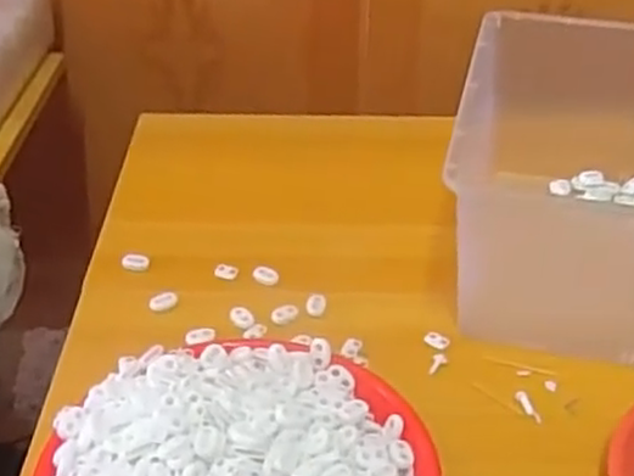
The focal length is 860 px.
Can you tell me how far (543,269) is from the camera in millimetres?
719

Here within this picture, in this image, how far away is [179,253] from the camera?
723mm

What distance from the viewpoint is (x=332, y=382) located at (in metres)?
0.566

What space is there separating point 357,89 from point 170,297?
1.670 ft

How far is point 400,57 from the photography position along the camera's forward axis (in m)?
1.071

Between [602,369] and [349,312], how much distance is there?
0.192m

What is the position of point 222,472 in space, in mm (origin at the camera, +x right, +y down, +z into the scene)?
(-56, 138, 488)

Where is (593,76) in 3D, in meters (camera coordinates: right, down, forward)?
(0.246, -0.140, 0.791)

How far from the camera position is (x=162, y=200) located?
77.7 cm

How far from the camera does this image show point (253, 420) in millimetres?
513

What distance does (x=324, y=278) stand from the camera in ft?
2.304

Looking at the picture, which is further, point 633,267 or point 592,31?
point 592,31

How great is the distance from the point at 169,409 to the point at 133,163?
358mm

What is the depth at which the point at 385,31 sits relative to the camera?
105.2 centimetres

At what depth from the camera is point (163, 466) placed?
48.5cm

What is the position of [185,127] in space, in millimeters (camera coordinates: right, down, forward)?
(-129, -105, 869)

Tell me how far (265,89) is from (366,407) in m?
0.634

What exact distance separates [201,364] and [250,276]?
149 millimetres

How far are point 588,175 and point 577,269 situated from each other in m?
0.121
